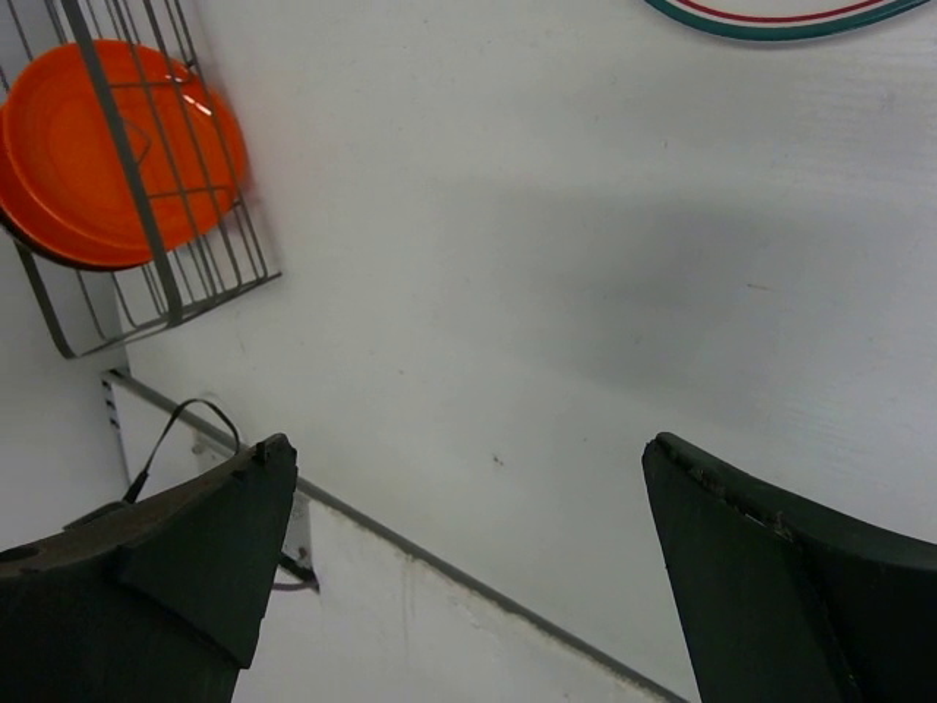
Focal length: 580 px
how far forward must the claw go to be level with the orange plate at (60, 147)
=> Only counting the approach direction, the orange plate at (60, 147) is forward of the fingertip plane by 0.297 m.
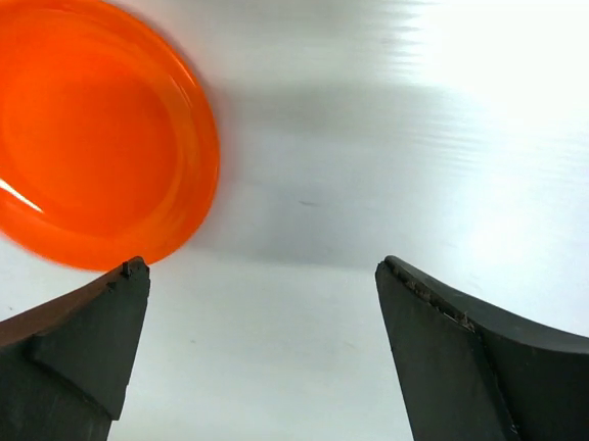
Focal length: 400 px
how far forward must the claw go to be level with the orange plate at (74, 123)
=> Only counting the approach direction, the orange plate at (74, 123) is forward of the fingertip plane by 0.102 m.
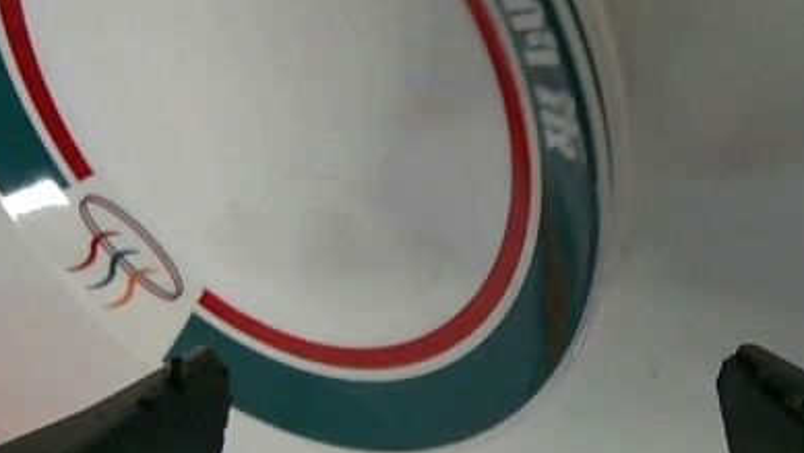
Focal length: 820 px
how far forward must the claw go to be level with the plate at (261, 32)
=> Only counting the approach direction, the plate at (261, 32) is forward of the fingertip plane by 0.093 m.
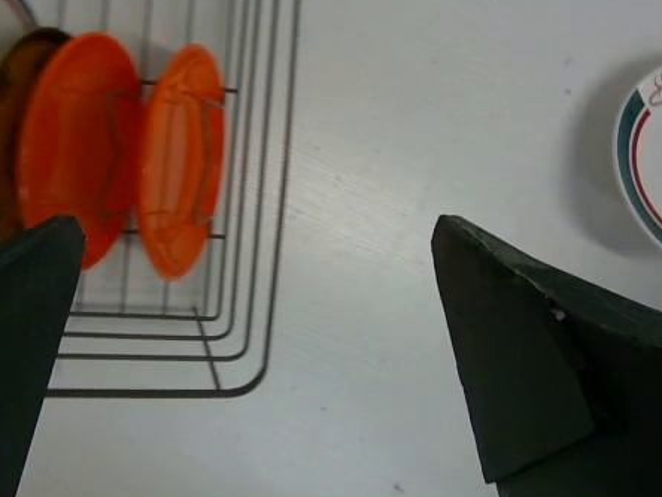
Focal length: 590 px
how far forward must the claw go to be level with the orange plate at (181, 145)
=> Only counting the approach direction, the orange plate at (181, 145) is forward of the fingertip plane by 0.160 m.
